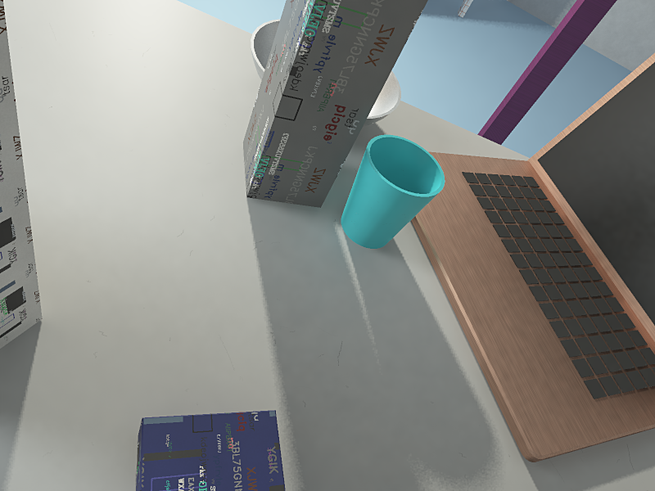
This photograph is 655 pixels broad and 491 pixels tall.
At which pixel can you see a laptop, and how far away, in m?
(559, 272), 0.505 m

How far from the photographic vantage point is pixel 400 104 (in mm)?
625

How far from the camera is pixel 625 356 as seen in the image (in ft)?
1.515

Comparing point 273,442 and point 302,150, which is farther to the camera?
point 302,150

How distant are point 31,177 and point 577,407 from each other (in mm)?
460

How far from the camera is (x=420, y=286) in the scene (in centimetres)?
44.1

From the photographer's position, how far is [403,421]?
13.90 inches

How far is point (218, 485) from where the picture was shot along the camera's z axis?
0.258 metres

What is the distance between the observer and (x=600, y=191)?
55.4 cm

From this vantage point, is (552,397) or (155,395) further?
(552,397)

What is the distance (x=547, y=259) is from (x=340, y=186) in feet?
0.743

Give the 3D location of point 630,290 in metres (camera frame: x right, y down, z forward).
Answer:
(0.314, 0.046, 0.515)

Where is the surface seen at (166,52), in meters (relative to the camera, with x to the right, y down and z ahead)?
(-0.168, -0.201, 0.519)

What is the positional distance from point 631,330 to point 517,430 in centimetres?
20.5

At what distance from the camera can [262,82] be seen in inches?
16.53

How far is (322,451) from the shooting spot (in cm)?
31.9

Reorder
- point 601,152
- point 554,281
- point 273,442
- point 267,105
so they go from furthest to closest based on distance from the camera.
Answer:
point 601,152
point 554,281
point 267,105
point 273,442

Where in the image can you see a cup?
[383,200]

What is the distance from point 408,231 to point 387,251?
4.0cm
